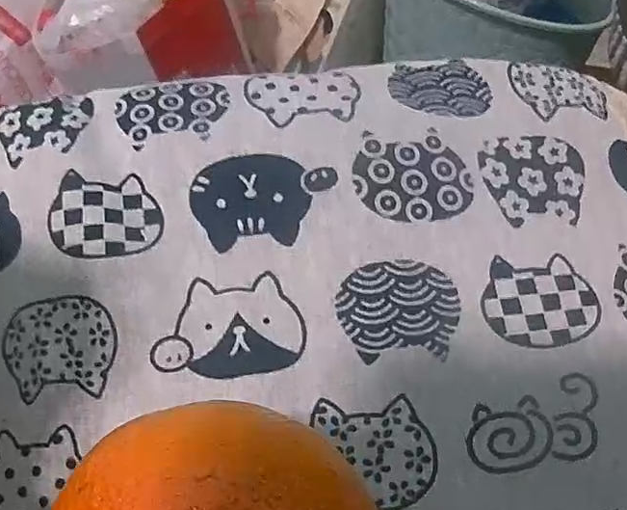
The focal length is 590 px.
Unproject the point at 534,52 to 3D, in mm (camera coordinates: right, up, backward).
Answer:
(199, 186, -486)

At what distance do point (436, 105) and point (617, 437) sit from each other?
0.13 m

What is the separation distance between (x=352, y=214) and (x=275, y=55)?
1.661 feet

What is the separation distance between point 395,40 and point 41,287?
0.51m

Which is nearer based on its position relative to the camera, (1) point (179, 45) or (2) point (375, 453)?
(2) point (375, 453)

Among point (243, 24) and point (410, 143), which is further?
point (243, 24)

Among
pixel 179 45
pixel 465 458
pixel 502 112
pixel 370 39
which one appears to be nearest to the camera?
pixel 465 458

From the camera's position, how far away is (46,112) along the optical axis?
0.20 metres

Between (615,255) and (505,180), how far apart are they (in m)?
0.05

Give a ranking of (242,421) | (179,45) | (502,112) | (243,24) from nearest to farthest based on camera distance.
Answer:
(242,421), (502,112), (179,45), (243,24)

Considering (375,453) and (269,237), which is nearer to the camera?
(375,453)

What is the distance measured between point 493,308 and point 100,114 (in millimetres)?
154

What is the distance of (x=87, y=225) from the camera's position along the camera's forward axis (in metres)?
0.19

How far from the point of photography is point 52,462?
160 millimetres

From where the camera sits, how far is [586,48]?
1.587 feet

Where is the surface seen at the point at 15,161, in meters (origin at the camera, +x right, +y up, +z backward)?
(-0.107, 0.039, -0.199)

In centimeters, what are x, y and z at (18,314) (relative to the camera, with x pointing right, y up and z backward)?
(-9.8, -1.7, -18.1)

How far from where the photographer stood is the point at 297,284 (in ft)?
0.63

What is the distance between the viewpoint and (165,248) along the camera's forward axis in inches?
7.62

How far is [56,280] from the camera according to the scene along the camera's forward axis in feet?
0.61

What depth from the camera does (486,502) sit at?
154 mm

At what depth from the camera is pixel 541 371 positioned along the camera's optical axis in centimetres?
17.3
